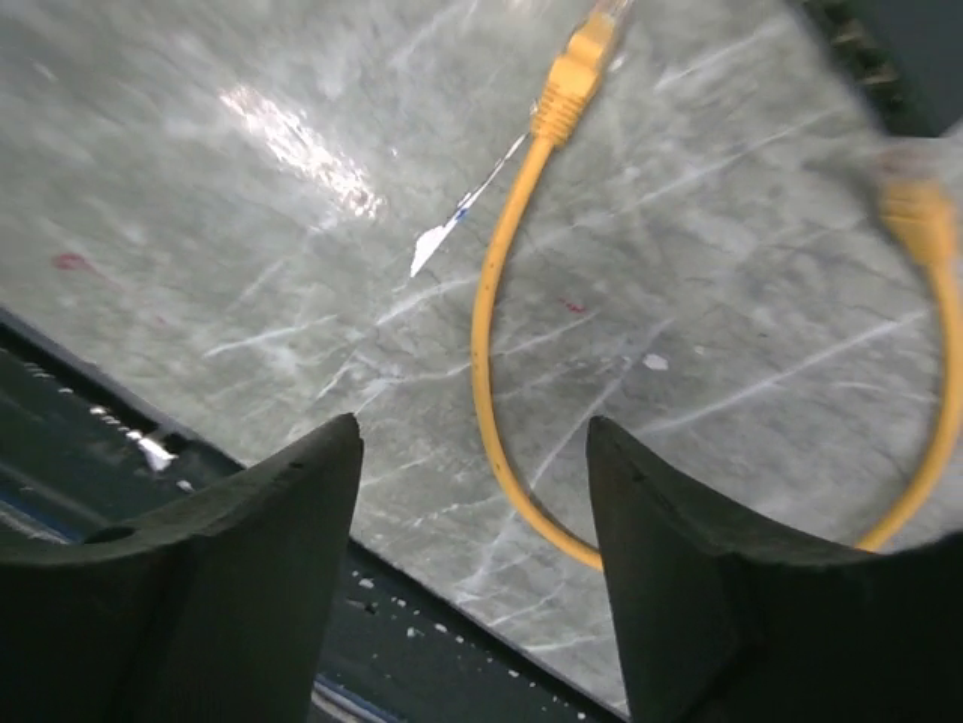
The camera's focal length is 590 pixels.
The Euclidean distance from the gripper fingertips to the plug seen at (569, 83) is 10.0 cm.
